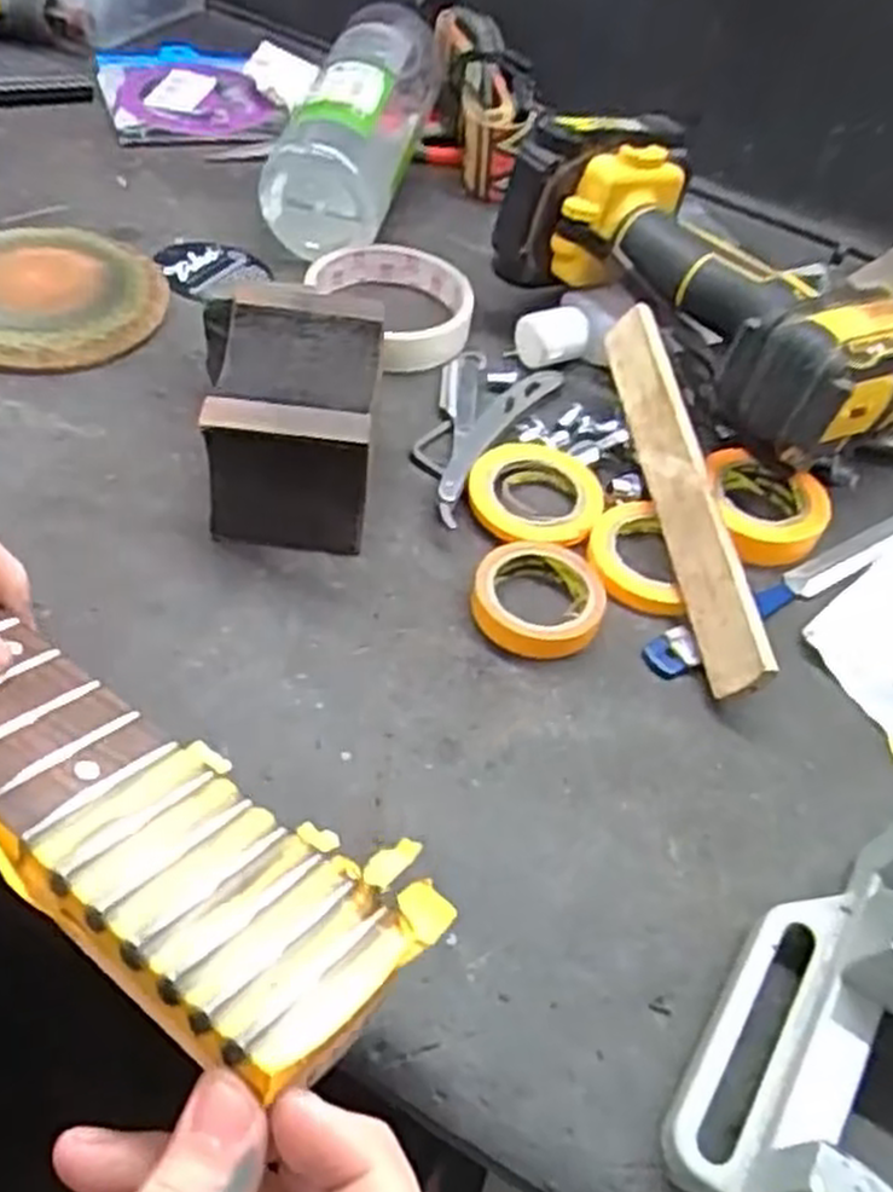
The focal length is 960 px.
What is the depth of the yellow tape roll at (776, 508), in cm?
42.8
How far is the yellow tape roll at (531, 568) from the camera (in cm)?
38.4
